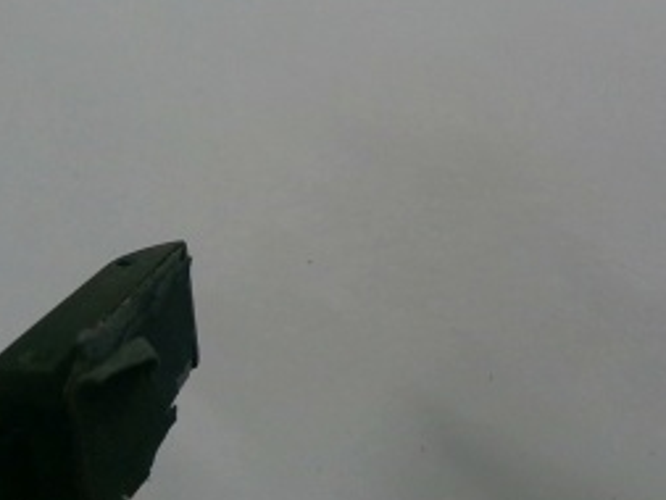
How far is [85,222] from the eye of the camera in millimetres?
194

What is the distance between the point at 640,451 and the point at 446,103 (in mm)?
131

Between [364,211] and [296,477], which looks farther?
[364,211]

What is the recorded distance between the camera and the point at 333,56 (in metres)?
0.227

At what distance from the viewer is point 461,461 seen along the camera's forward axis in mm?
145

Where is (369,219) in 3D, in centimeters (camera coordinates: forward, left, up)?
(18.5, -1.2, 1.0)

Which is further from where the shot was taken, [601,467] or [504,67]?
[504,67]

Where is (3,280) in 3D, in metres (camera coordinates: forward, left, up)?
(0.186, 0.101, -0.009)

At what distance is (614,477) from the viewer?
0.140m

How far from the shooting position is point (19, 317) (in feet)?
0.586

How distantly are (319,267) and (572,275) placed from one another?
0.253 feet

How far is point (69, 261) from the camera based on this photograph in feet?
0.615

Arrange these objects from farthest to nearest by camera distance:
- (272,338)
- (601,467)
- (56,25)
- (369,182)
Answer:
(56,25) → (369,182) → (272,338) → (601,467)

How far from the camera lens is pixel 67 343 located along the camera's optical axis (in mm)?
69

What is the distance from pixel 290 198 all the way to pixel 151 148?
0.057m

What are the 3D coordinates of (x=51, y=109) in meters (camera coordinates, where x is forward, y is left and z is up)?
(0.224, 0.105, 0.053)

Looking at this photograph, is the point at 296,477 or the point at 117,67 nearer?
the point at 296,477

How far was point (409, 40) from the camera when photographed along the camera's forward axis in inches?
8.99

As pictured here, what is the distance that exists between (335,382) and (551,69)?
5.76 inches

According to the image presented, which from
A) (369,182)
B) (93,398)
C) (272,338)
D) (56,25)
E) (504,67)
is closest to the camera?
(93,398)

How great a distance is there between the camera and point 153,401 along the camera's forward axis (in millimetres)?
82

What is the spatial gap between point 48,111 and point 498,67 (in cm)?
17.2

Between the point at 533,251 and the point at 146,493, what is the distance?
0.128m
